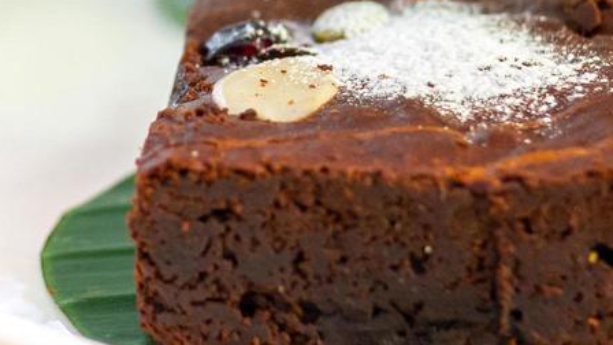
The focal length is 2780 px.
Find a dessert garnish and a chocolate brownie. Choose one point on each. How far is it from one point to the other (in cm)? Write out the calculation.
Dessert garnish: at (278, 89), depth ≈ 27.1 cm
Chocolate brownie: at (405, 184), depth ≈ 25.6 cm
Gap across the image ≈ 1.3 cm
Depth gap = 27.1 − 25.6 = 1.5 cm
Total distance = √(gap across the image² + depth gap²) = √(1.3² + 1.5²) = 2.0 cm
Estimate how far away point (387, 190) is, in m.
0.26
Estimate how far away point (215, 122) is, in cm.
26.6
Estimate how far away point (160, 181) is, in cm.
26.0
